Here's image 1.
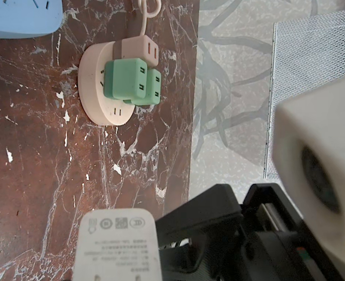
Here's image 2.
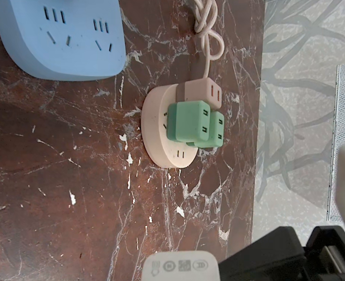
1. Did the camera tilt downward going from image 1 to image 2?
No.
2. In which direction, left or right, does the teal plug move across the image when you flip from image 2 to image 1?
Left.
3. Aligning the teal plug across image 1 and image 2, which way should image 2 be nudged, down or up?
Up.
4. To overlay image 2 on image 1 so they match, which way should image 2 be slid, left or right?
Left.
